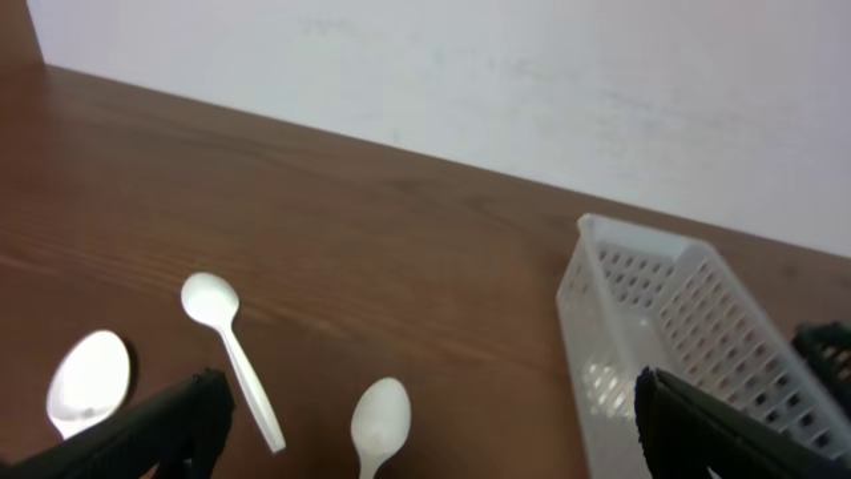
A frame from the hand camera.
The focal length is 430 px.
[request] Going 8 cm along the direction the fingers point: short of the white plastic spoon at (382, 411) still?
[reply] yes
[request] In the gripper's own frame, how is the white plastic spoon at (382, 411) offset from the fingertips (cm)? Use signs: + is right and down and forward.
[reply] -3.1, 15.8, 13.8
